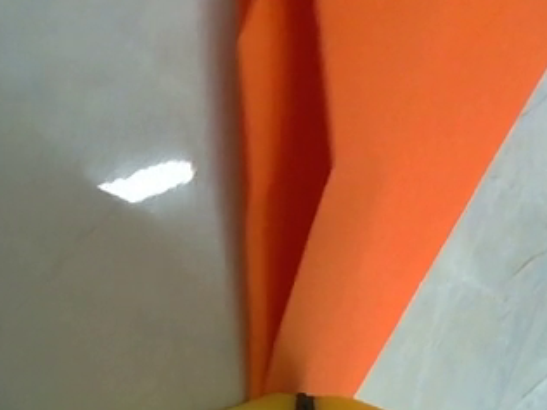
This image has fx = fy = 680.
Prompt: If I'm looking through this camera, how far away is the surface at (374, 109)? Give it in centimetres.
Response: Somewhere near 8.3cm.

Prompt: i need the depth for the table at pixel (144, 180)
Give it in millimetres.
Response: Roughly 67mm from the viewpoint.

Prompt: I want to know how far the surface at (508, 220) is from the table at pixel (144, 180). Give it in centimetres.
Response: It's about 7.6cm.

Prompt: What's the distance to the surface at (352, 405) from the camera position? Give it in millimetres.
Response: It's 84mm away.

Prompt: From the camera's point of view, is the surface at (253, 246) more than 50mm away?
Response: yes

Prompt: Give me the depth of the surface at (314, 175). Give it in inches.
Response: Looks like 3.2in.

